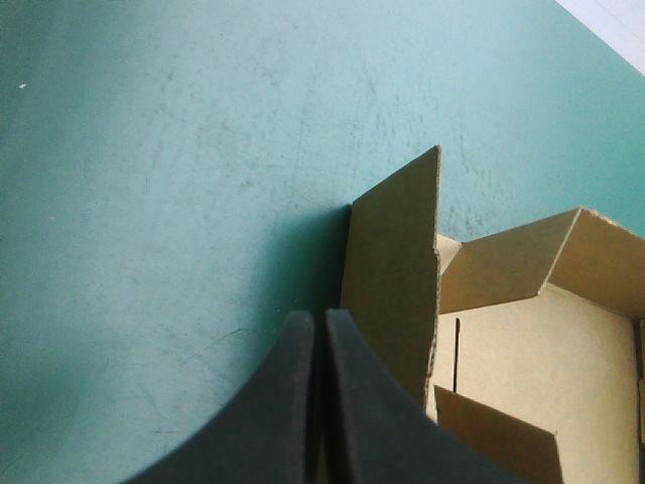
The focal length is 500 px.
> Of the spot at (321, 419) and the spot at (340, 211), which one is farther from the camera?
The spot at (340, 211) is the farther one.
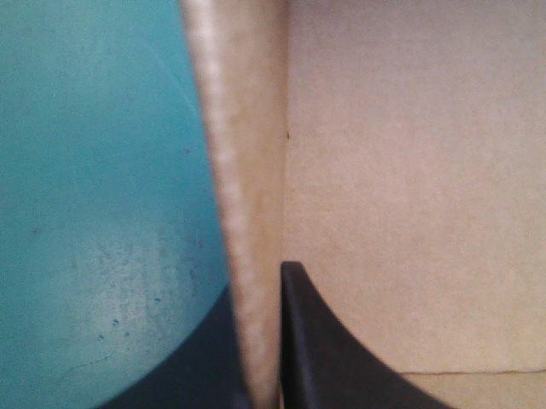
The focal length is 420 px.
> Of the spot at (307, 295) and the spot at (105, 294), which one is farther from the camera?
The spot at (105, 294) is the farther one.
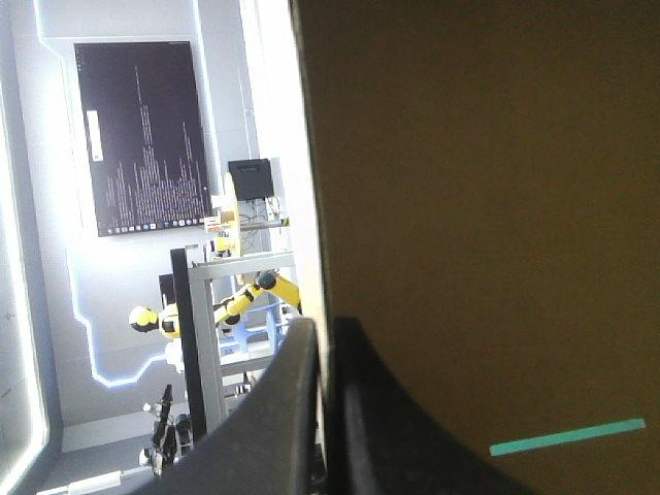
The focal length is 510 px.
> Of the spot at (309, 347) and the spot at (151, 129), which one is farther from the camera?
The spot at (151, 129) is the farther one.
